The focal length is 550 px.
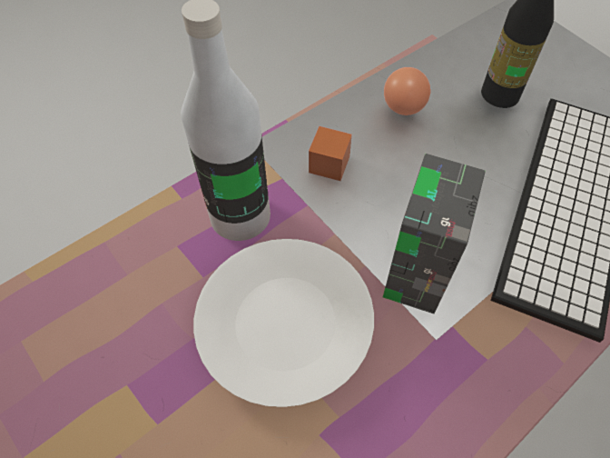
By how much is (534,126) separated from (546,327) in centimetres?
31.8

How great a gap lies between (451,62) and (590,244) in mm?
369

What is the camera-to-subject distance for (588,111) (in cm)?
78.3

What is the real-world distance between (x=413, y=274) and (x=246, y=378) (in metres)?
0.207

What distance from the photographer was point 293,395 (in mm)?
565

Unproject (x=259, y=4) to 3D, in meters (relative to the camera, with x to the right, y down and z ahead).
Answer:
(-0.169, -0.840, 2.069)

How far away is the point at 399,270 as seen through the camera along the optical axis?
57.6cm

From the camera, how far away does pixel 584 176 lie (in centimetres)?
71.5

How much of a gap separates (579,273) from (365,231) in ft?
0.865

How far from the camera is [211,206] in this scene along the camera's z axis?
0.641 m

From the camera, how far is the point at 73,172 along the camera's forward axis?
5.410 ft

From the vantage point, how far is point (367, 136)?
776mm

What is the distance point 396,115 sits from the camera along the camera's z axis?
2.617 feet

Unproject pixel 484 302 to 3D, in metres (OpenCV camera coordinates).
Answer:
(0.213, 0.087, 0.638)

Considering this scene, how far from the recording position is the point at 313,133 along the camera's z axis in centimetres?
78.0

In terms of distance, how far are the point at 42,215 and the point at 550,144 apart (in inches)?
53.09

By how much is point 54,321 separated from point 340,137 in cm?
40.2

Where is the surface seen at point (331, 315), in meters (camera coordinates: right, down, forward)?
(0.031, 0.099, 0.627)
